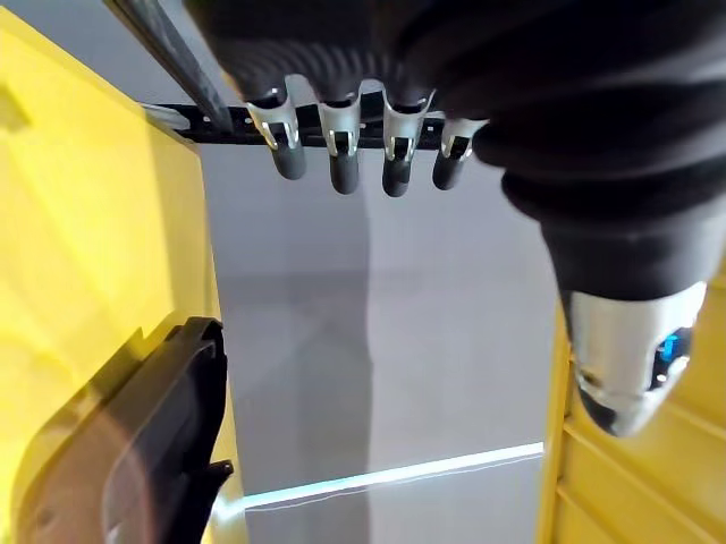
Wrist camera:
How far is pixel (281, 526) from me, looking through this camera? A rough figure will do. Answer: Approximately 884 mm.
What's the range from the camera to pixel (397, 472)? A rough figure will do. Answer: Approximately 931 mm.
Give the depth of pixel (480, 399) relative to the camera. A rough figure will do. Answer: Approximately 947 mm.
